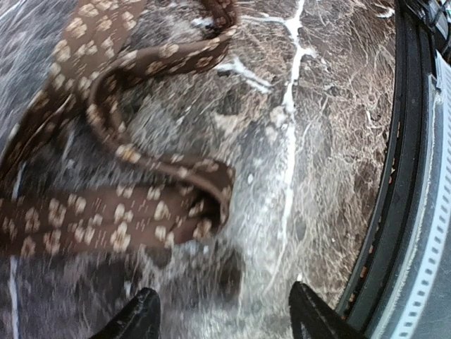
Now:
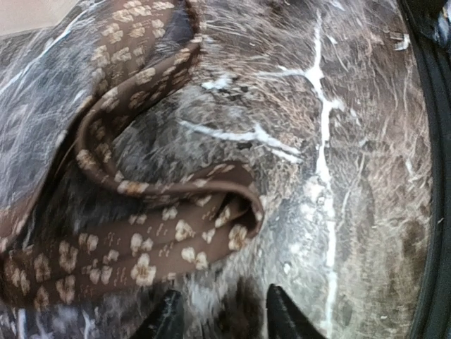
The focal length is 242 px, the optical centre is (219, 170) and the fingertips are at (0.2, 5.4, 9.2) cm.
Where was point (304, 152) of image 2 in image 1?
[274, 86]
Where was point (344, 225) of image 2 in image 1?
[302, 151]
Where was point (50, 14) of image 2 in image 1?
out of view
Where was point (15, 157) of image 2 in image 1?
[14, 79]
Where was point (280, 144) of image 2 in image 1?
[254, 76]
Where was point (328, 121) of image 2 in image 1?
[299, 64]
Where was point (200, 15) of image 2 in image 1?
out of view
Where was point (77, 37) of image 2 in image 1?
out of view
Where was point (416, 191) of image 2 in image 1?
[373, 138]
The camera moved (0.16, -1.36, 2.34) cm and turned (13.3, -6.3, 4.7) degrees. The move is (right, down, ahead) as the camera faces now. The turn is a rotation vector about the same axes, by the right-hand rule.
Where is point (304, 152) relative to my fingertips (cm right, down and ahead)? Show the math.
Match in image 1: (274, 86)
Lens distortion: too large to triangulate
Depth ≈ 13.2 cm
Right of the camera ≈ 4.9 cm
Down from the camera ≈ -1.0 cm
From the fingertips = (right, down, depth) - fingertips = (4.9, -1.0, 13.2) - (0.2, 5.4, 9.2) = (4.7, -6.4, 4.0) cm
Is that point where the fingertips would close? no
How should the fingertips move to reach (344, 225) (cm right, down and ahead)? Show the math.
Match in image 1: (302, 151)
Lens distortion: too large to triangulate
Depth ≈ 11.8 cm
Right of the camera ≈ 6.8 cm
Down from the camera ≈ 3.0 cm
From the fingertips = (right, down, depth) - fingertips = (6.8, 3.0, 11.8) - (0.2, 5.4, 9.2) = (6.6, -2.4, 2.6) cm
Is that point where the fingertips would close? no
